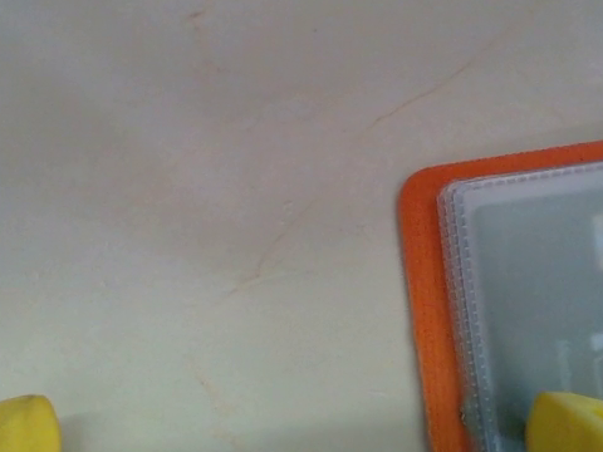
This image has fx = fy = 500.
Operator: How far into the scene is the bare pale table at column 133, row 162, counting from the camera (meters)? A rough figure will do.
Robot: 0.10 meters
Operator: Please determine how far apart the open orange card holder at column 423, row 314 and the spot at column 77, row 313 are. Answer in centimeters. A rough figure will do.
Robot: 7 centimeters
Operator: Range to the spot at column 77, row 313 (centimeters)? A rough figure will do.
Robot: 10 centimeters
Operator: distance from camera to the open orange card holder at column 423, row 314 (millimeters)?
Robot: 103 millimeters
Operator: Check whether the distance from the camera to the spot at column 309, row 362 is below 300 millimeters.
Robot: yep
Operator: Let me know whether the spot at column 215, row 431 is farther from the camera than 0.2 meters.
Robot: nope
